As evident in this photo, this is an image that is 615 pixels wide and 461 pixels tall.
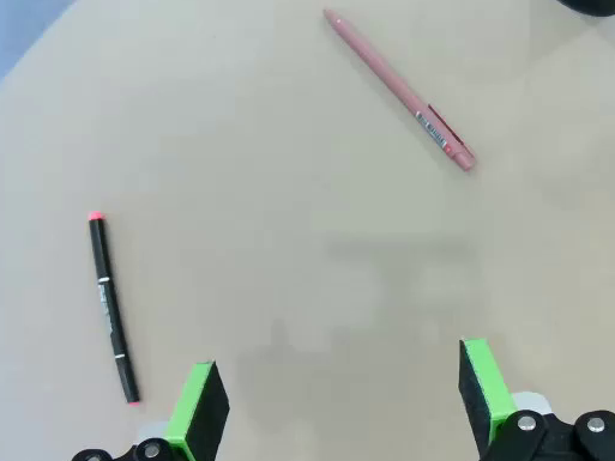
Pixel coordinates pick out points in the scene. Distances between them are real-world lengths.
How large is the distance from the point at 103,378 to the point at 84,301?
0.058 meters

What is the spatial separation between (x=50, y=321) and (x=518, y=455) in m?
0.329

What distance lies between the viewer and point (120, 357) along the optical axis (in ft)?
0.874

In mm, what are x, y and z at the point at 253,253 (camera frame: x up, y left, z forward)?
(-14, 33, 265)

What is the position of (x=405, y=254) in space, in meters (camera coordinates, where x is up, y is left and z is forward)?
(-0.014, -0.056, 0.245)

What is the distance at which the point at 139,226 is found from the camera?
0.285 m

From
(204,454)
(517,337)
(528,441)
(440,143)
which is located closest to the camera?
(528,441)

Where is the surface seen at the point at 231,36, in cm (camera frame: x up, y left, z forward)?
(13.8, 5.5, 28.7)

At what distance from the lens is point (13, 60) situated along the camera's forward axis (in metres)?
0.347

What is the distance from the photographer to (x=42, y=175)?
1.028 feet

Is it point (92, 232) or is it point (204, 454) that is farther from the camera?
point (92, 232)

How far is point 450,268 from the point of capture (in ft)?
0.781

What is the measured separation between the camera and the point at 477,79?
247 millimetres

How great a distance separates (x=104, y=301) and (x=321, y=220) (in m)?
0.157

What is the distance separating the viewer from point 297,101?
0.270m

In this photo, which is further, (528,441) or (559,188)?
(559,188)

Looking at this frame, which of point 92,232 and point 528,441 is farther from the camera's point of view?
point 92,232

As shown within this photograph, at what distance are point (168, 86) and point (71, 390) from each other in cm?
23.9

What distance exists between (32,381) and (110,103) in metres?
0.233

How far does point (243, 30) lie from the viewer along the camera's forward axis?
286 millimetres

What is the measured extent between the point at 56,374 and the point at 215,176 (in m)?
0.201

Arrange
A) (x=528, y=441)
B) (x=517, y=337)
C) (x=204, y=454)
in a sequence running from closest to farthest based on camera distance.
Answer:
(x=528, y=441), (x=204, y=454), (x=517, y=337)

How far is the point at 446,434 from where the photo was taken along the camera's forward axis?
0.744 ft
